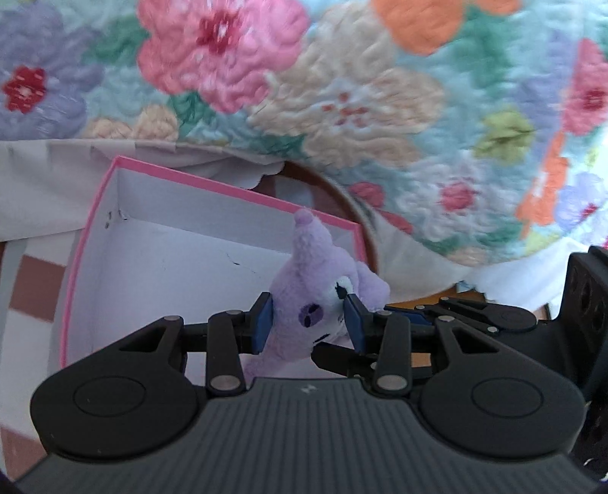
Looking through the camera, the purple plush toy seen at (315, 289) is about 0.137 m away.
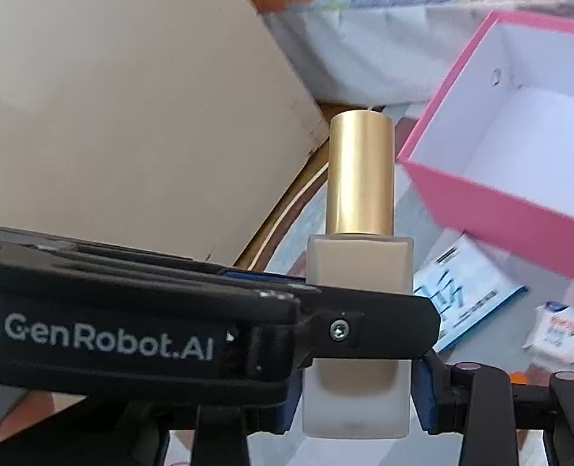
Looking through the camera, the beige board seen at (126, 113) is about 0.389 m away.
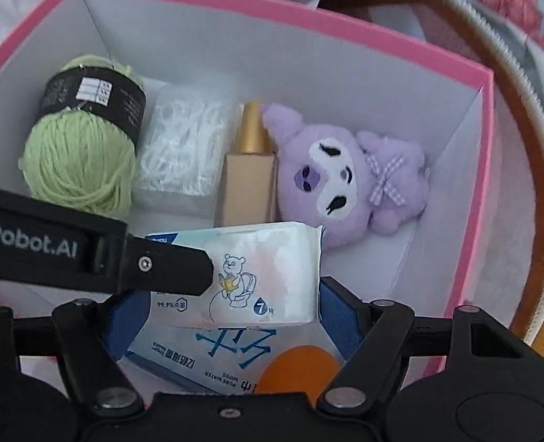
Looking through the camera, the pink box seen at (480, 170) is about 0.151 m away.
